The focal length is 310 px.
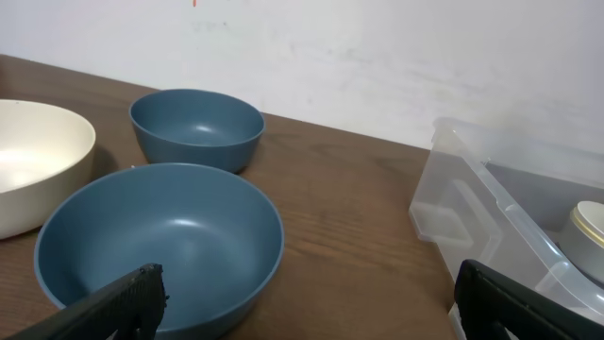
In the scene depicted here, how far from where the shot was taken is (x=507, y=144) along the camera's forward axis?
1.296ft

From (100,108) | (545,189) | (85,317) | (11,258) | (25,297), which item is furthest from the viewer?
(100,108)

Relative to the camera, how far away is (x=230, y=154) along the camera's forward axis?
363 mm

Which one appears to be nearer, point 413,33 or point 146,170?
point 146,170

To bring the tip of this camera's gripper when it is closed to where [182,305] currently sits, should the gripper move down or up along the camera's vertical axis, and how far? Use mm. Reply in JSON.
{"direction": "down", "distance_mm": 74}

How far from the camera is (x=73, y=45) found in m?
0.564

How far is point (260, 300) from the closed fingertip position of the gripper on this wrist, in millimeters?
188

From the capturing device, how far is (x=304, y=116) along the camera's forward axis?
1.994 ft

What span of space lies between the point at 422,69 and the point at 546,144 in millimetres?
235

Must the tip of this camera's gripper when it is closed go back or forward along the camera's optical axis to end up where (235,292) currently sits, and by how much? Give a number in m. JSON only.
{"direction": "forward", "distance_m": 0.165}

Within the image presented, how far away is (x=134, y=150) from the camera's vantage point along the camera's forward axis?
0.407 metres

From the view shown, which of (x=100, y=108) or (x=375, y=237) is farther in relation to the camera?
(x=100, y=108)

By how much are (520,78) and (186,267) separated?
61.5 centimetres

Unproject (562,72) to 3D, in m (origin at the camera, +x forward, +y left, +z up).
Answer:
(0.533, -0.453, 0.174)

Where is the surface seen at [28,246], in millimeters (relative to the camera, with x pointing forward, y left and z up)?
(259, 236, -65)

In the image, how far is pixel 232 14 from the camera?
0.521 metres

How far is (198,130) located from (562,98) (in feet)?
2.127

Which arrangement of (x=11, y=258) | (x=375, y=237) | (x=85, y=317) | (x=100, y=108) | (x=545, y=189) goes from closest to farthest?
1. (x=85, y=317)
2. (x=11, y=258)
3. (x=375, y=237)
4. (x=545, y=189)
5. (x=100, y=108)

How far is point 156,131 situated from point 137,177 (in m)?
0.161

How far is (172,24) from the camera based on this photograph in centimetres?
53.4

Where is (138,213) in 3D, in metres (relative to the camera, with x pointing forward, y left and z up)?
(0.295, 0.161, -0.042)

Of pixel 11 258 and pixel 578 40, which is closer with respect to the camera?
pixel 11 258

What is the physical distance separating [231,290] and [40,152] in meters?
0.283

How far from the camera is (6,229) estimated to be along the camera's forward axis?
24.7 cm

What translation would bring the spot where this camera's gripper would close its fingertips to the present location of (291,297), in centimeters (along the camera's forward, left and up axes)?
(17.7, 1.1, -7.9)

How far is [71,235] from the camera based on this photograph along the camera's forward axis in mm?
235

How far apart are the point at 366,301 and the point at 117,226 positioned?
9.50 inches
